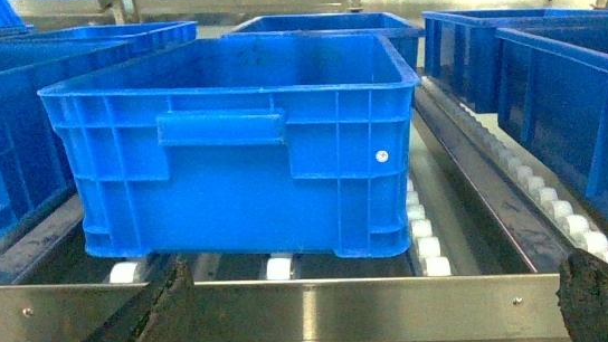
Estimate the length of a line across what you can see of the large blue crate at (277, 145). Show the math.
True span ≈ 29.6 cm
Edges: (65, 145), (407, 145)
Apparent span = 407 - 65 = 342 px
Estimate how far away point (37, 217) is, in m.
0.522
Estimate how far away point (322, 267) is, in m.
0.435
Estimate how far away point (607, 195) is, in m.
0.483
